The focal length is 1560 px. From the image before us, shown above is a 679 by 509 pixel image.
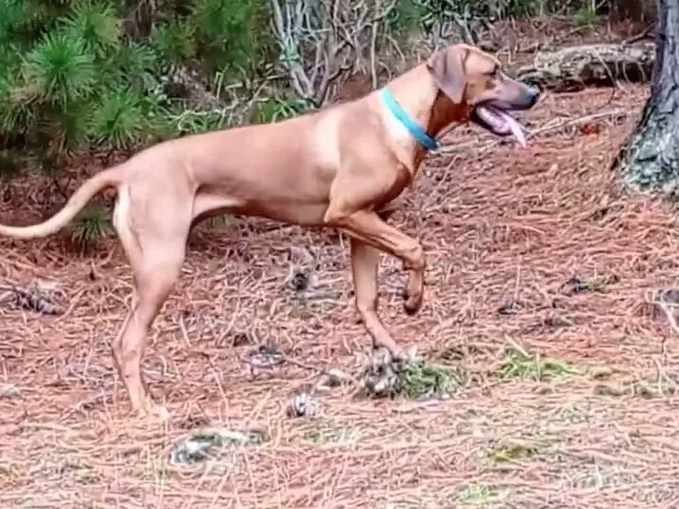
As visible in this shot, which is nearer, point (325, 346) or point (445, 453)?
point (445, 453)

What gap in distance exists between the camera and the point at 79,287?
6.32m

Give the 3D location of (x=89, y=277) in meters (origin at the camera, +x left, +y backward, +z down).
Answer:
(1.04, -6.45, 0.10)

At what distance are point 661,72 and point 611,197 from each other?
574 mm

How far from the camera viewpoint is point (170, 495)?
3.68 meters

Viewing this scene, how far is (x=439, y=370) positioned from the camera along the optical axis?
471 centimetres

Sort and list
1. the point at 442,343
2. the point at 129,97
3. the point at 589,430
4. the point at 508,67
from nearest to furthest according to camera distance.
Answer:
the point at 589,430, the point at 442,343, the point at 129,97, the point at 508,67

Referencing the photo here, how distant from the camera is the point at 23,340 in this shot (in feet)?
18.6

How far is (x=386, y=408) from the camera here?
14.5 feet

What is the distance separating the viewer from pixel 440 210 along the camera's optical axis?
7.07 metres

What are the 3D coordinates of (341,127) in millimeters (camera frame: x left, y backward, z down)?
(-6, -5165, -423)

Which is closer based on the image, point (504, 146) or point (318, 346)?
point (318, 346)

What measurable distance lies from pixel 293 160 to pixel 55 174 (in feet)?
6.04

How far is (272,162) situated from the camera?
5.14 meters

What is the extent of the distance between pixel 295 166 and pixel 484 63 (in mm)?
714

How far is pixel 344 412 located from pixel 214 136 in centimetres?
120

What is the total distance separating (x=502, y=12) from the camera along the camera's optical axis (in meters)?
9.79

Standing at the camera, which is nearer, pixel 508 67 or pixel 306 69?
pixel 306 69

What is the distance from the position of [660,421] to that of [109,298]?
9.01 feet

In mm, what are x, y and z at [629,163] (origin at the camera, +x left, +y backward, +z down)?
(-1231, -6641, -388)

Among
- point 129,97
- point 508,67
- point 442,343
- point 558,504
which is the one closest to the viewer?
point 558,504

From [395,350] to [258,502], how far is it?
141 cm

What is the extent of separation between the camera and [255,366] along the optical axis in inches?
209
